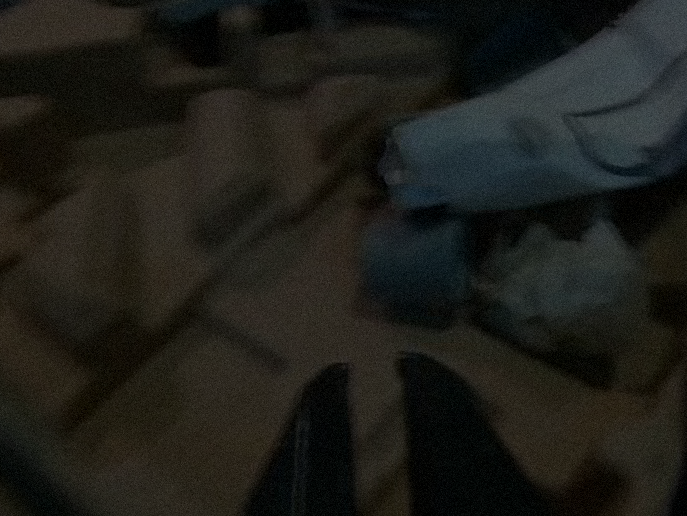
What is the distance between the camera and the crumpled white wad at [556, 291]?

19.5 cm

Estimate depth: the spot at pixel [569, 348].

19.8 cm

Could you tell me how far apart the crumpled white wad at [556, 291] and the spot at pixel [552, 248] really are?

1.6 cm

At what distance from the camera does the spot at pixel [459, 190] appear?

20.1 cm

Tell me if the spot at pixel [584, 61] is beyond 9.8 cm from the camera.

yes

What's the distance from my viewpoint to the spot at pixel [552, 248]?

20.5 cm

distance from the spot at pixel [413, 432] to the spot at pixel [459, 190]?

12.7 cm

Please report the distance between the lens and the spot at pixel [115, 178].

24.7 cm

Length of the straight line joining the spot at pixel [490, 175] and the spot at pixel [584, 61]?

7.2 cm

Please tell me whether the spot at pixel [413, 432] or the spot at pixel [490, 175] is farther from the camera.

the spot at pixel [490, 175]

